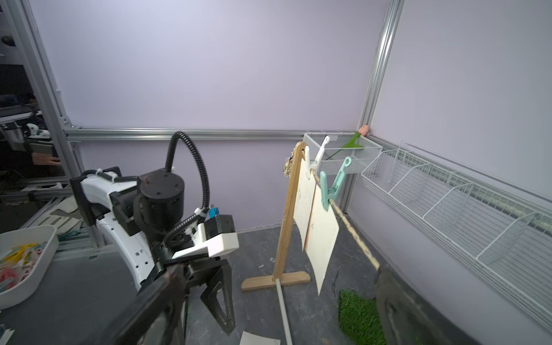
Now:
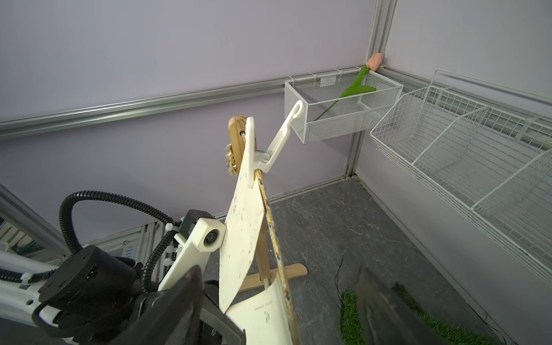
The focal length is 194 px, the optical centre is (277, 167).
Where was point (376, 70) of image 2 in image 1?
[365, 135]
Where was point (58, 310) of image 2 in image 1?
moved
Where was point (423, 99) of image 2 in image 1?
[395, 157]
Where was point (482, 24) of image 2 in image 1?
[425, 118]
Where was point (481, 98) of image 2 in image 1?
[428, 159]
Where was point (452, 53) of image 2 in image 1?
[410, 131]
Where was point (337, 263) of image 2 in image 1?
[334, 275]
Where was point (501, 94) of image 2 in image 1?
[438, 158]
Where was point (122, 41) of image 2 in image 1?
[209, 92]
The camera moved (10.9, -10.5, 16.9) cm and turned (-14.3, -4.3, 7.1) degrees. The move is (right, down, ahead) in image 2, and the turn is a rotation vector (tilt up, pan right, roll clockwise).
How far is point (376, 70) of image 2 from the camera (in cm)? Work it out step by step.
In image 1: (365, 135)
Lens distortion: small, but non-square pixels can throw off triangulation
Depth by eye ≈ 56.9 cm
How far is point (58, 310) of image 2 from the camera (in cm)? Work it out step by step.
In image 1: it moved, so can't triangulate
Depth by eye ≈ 18.4 cm
